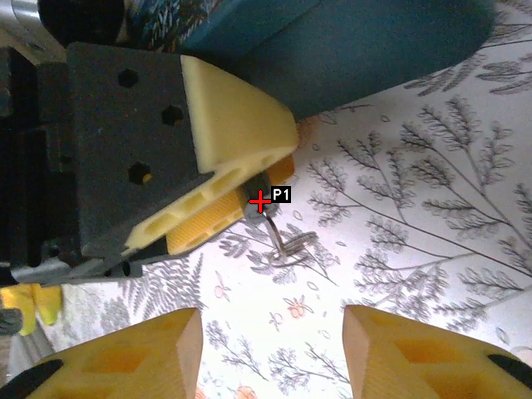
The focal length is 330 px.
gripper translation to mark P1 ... Left by 0 centimetres; up by 2 centimetres; forward by 3 centimetres
